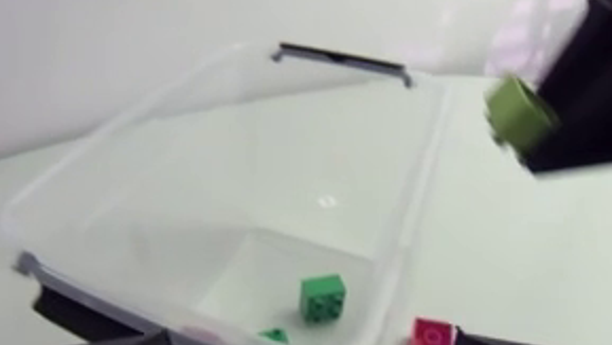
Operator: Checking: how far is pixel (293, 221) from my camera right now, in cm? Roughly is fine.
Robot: 49 centimetres
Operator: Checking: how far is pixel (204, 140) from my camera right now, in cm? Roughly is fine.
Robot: 36 centimetres
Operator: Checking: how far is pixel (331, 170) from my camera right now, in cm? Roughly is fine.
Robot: 43 centimetres
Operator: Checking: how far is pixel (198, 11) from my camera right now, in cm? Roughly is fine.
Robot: 62 centimetres
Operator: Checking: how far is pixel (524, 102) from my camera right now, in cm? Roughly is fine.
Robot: 18 centimetres
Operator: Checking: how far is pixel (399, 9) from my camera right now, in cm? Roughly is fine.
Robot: 78 centimetres
